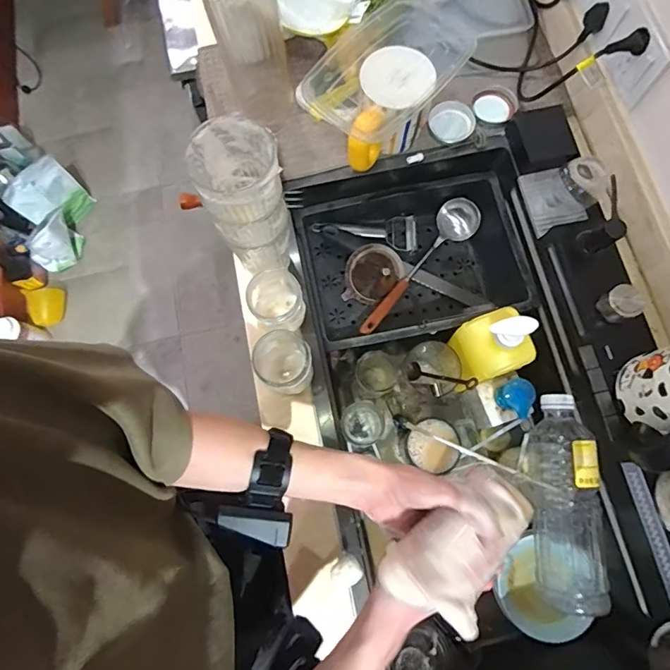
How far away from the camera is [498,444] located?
0.743 m

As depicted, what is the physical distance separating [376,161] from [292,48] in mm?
228

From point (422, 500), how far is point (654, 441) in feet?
0.913

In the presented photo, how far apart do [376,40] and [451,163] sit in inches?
8.29

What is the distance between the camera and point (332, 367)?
77.4 centimetres

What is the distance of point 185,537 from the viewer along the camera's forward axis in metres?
0.403

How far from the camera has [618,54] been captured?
22.20 inches

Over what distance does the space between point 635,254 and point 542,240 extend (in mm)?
129

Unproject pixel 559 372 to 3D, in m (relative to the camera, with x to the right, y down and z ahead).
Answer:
(0.322, 0.053, 0.633)

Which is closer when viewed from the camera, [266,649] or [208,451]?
[208,451]

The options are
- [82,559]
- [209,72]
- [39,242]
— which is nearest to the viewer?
[82,559]

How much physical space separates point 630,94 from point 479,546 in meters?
0.586

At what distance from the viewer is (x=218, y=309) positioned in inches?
56.22

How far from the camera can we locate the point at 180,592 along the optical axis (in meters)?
0.360

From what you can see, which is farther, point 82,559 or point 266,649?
point 266,649

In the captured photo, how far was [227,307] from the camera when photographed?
56.17 inches

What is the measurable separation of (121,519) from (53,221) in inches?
50.49

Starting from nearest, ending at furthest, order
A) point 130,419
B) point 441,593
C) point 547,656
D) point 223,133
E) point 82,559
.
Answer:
point 82,559
point 130,419
point 441,593
point 223,133
point 547,656

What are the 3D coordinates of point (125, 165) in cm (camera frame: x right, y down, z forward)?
(-75.2, -60.8, 157.9)

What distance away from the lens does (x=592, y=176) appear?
0.550m

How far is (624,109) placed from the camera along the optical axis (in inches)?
22.94

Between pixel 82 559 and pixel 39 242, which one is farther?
pixel 39 242

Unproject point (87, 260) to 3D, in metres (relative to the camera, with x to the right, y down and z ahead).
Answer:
(-0.808, -0.242, 1.437)
